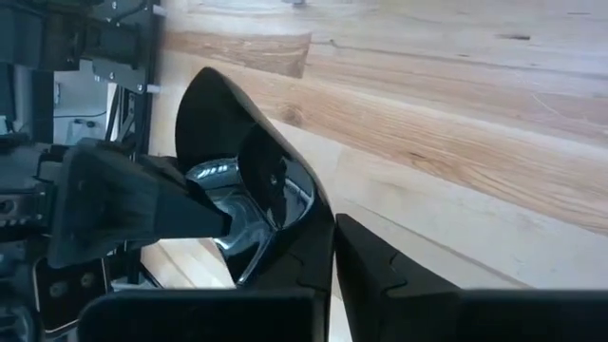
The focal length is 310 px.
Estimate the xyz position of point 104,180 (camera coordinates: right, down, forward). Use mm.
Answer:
(-101, 4, 155)

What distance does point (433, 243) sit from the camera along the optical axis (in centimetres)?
21.8

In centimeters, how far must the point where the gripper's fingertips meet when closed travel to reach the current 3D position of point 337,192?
16.0

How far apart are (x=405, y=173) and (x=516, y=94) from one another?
84 millimetres

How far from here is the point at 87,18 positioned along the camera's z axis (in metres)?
0.38

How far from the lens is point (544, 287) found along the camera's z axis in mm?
179

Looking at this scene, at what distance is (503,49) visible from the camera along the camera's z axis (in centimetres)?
18.3

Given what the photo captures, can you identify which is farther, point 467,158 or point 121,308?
point 467,158

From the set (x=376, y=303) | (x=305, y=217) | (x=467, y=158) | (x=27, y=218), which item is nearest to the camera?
(x=376, y=303)

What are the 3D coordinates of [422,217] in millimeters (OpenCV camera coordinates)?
(84, 31, 222)

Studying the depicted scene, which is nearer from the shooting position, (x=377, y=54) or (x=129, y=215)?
(x=129, y=215)

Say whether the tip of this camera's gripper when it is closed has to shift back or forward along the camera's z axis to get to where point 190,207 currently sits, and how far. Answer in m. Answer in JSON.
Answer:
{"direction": "forward", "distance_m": 0.044}

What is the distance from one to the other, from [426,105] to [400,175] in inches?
2.07

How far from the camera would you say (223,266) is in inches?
15.18

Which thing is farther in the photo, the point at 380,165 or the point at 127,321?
the point at 380,165

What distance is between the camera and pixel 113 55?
1.371ft

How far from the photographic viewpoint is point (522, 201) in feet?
0.60

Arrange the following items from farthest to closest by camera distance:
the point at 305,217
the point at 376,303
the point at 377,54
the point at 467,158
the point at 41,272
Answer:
1. the point at 377,54
2. the point at 467,158
3. the point at 41,272
4. the point at 305,217
5. the point at 376,303

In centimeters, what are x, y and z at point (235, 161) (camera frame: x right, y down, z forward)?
(-2.9, -0.5, 13.1)

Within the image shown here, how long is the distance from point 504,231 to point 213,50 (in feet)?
1.12

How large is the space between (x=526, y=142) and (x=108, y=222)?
0.23m

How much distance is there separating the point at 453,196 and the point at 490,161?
0.105 ft

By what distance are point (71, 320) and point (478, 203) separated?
0.845 ft

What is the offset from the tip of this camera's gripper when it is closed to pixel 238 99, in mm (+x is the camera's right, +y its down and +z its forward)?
(-37, -49, 17)

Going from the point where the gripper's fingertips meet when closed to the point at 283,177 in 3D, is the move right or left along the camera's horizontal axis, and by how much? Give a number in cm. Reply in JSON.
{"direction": "left", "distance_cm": 1.9}

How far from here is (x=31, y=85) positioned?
77.9 centimetres

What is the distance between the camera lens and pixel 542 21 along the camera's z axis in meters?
0.17
